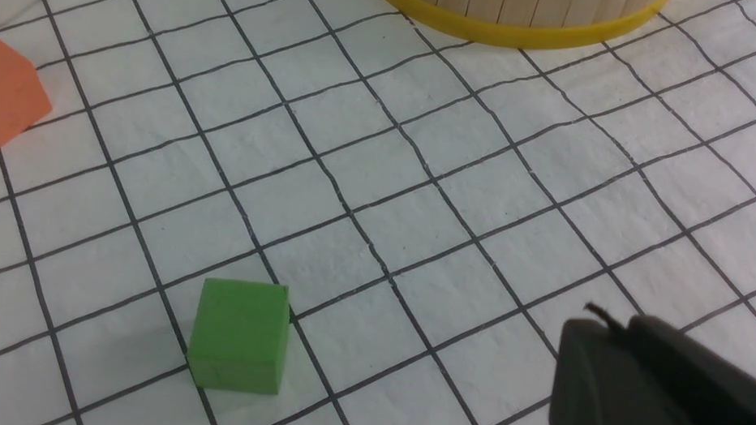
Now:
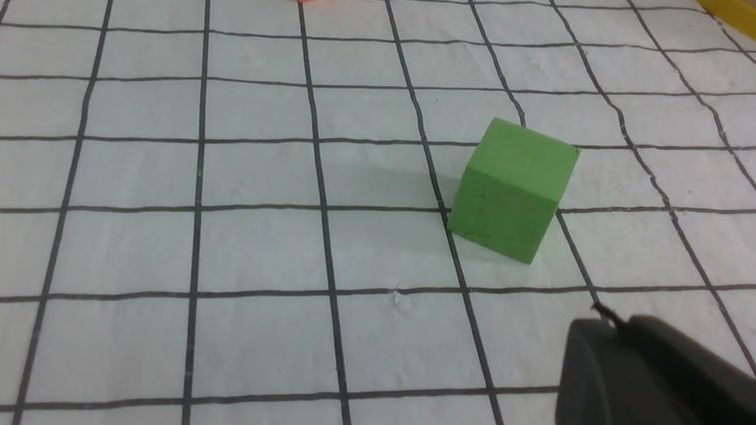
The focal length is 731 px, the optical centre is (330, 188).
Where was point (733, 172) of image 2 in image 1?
[439, 207]
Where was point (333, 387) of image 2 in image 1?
out of view
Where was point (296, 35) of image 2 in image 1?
[3, 196]
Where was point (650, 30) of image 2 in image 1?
[349, 56]
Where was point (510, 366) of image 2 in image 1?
out of view
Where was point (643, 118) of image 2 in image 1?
[354, 176]
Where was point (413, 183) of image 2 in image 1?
[157, 342]
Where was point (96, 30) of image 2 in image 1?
out of view
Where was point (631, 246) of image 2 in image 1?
[361, 333]
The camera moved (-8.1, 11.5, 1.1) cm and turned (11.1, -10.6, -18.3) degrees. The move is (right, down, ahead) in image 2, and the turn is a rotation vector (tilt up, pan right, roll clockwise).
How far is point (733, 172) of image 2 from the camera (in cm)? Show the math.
In image 1: (439, 207)
Lens distortion: small
With the camera's turn undone = (439, 207) rotated by (-11.1, 10.6, 18.3) degrees = (550, 412)
Shift in y = 412 - 172 = 240 px
Pixels from centre = 412 - 188 = 224 px
Depth = (focal length · move down - pixels from centre · move ahead) / shift = (731 · 11.5 - 224 · 1.1) / 240 = (8406.5 - 246.4) / 240 = 8160.1 / 240 = 34.0 cm
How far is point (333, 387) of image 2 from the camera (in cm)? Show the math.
In image 1: out of view, so can't triangulate
Depth ≈ 23.7 cm
